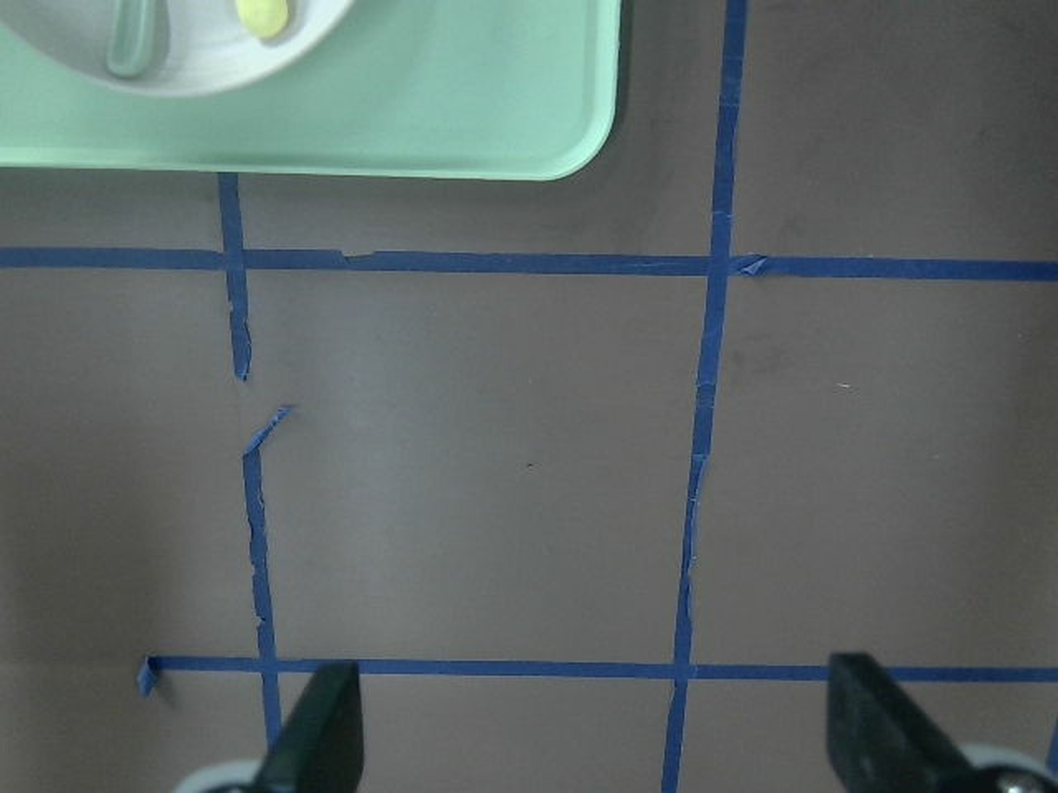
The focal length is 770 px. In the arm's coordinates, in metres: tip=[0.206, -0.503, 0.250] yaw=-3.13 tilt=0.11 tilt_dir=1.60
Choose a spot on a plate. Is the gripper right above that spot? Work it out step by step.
Plate: at (207, 53)
Where the gripper would land: (557, 405)
Error right in the picture ≈ -0.158 m
Error up in the picture ≈ 0.176 m
Picture right, in the arm's axes = (cos(yaw), sin(yaw)) = (cos(-3.13), sin(-3.13)) = (-1.000, -0.012)
Picture up, in the arm's axes = (-sin(yaw), cos(yaw)) = (0.012, -1.000)
Move = error right × picture right + error up × picture up = -0.158 × (-1.000, -0.012) + 0.176 × (0.012, -1.000) = (0.160, -0.174) m
Goal = tip + move = (0.206, -0.503) + (0.160, -0.174) = (0.366, -0.677) m
Length of the move = √(0.160² + (-0.174)²) = 0.236 m
Lined up (within 0.02 m)? 0.236 ≥ 0.02, so no
